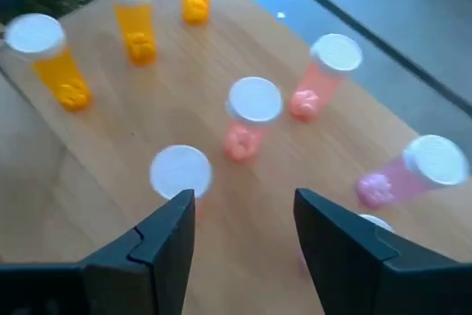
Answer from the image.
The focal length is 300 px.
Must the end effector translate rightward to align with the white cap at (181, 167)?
no

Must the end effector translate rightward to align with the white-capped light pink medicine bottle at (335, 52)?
yes

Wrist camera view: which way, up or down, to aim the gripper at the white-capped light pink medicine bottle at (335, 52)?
up

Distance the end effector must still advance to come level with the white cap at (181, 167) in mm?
about 24 millimetres

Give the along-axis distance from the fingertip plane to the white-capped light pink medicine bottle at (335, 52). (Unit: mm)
about 79 millimetres

